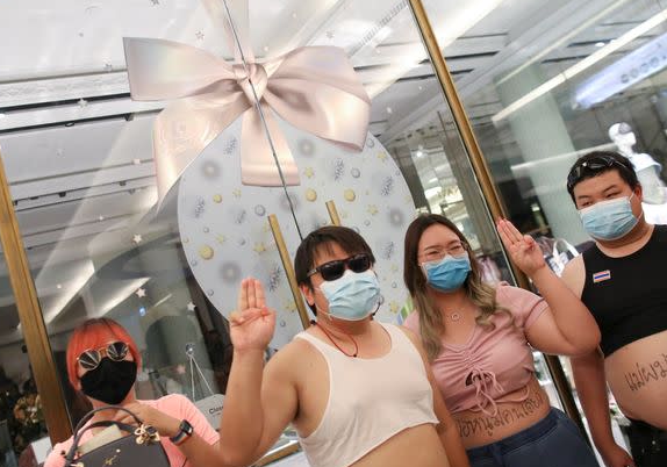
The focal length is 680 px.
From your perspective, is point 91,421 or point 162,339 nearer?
point 91,421

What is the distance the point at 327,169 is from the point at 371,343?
4.12ft

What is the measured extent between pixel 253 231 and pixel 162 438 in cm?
107

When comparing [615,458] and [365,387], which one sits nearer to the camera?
[365,387]

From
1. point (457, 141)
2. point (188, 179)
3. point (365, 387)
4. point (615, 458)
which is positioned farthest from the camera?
point (457, 141)

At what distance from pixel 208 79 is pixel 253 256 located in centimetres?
78

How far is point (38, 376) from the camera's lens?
7.37ft

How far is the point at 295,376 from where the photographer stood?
1700 mm

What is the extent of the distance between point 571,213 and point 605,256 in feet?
4.91

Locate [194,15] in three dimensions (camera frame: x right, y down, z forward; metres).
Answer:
(-0.60, -0.94, 2.89)

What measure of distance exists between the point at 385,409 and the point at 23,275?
4.44 ft

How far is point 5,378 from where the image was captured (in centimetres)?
224

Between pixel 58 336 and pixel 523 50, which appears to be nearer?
pixel 58 336

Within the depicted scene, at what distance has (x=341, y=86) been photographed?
3.11m

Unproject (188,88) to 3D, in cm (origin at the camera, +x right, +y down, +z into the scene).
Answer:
(-59, -59, 277)

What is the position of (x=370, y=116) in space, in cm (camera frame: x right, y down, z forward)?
(17, -54, 311)

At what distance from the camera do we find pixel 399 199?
305cm

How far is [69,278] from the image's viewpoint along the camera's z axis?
2.39m

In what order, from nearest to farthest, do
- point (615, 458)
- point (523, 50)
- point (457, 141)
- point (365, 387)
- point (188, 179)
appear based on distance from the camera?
point (365, 387), point (615, 458), point (188, 179), point (457, 141), point (523, 50)

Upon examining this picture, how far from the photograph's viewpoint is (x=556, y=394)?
3.01 m

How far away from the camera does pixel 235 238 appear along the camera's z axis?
8.86 feet

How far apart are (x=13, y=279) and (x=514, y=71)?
9.59ft

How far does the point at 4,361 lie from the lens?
2250 millimetres
